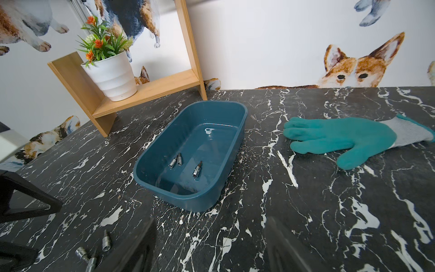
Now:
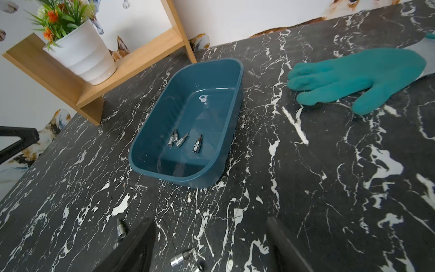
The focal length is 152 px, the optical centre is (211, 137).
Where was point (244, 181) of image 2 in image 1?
[236, 212]
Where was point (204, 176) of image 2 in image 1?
[201, 198]
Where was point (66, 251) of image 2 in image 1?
[42, 257]
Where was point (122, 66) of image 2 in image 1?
[142, 91]
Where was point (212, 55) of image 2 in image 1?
[222, 96]
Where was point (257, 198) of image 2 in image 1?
[246, 230]
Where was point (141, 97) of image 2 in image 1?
[152, 119]
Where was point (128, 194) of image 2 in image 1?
[120, 207]
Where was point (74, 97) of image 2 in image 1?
[92, 108]
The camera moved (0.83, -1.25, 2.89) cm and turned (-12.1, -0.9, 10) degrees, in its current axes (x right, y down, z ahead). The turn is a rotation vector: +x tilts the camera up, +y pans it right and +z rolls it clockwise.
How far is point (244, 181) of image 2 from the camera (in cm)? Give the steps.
In image 1: (236, 212)
Lens distortion: small, but non-square pixels can throw off triangulation
Depth by eye ≈ 23.1 cm
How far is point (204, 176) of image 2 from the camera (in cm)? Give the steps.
In image 1: (201, 198)
Lens distortion: small, but non-square pixels can throw off triangulation
Depth by eye ≈ 20.1 cm
